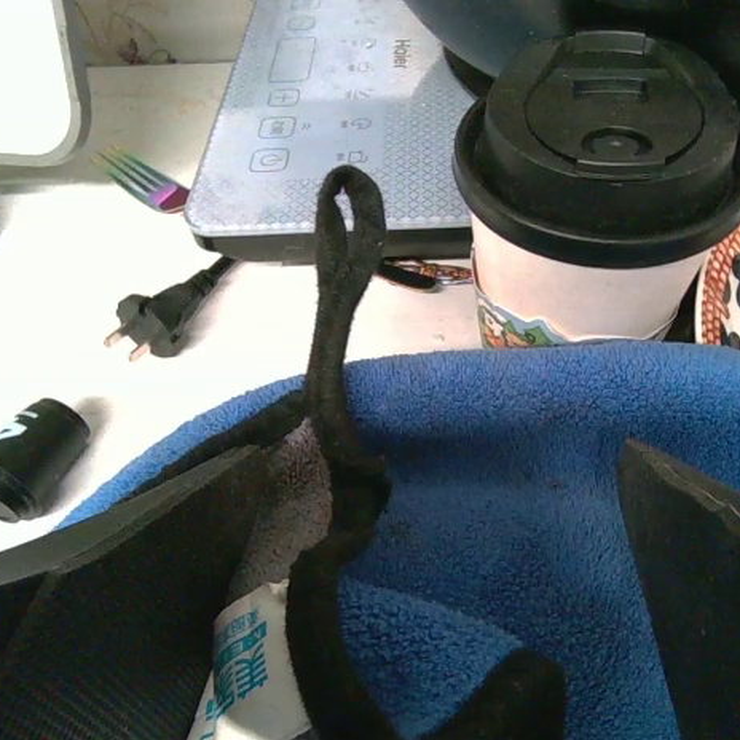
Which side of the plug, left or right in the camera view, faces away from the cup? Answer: Left.
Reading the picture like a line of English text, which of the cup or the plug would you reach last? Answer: The cup.
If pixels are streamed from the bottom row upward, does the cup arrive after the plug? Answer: Yes.
